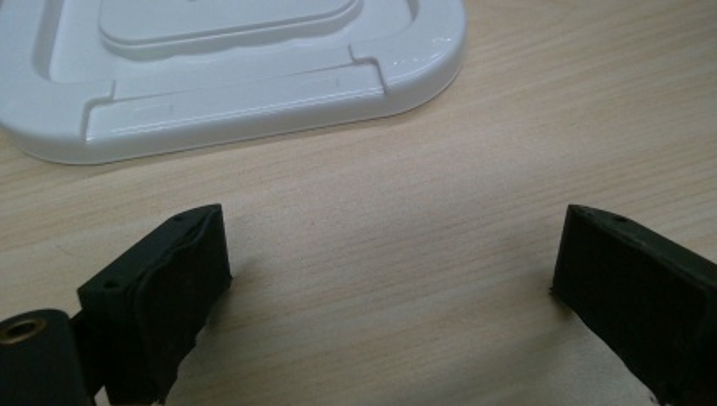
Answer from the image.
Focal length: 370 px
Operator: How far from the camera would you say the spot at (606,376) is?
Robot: Around 9.0cm.
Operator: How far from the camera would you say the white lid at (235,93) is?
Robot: Around 11.9cm.
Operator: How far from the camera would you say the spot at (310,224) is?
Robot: Around 11.0cm.
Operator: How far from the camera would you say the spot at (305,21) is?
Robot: Around 13.3cm.
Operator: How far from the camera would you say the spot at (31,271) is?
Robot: Around 10.5cm.
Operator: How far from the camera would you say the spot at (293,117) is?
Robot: Around 11.9cm.
